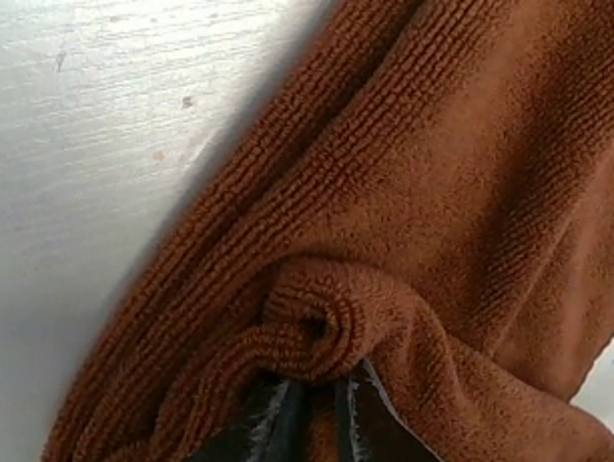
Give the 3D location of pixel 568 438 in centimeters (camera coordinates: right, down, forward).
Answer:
(7.0, 5.6, 20.4)

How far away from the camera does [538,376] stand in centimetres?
19.6

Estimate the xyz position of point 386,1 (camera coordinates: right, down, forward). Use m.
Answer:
(0.014, -0.039, 0.132)

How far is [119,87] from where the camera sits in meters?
0.121

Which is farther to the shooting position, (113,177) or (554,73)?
(554,73)

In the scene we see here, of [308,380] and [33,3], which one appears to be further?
[308,380]

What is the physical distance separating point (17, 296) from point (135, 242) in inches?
0.81

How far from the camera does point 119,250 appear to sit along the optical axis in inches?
5.32

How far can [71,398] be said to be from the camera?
0.142m

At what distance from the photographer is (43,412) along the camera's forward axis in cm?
14.3

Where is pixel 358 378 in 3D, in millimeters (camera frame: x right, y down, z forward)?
(8, 24, 128)

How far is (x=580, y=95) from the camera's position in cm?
15.3

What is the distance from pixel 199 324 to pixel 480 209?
62 millimetres

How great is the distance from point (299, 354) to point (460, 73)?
56 millimetres

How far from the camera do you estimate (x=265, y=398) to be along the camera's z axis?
126mm

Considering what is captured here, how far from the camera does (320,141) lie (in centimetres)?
13.5

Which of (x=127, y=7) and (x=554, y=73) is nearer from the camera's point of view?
(x=127, y=7)

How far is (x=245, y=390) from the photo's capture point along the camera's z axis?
0.397ft

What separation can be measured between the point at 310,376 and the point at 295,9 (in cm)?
6.2

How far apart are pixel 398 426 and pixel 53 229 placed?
0.063m
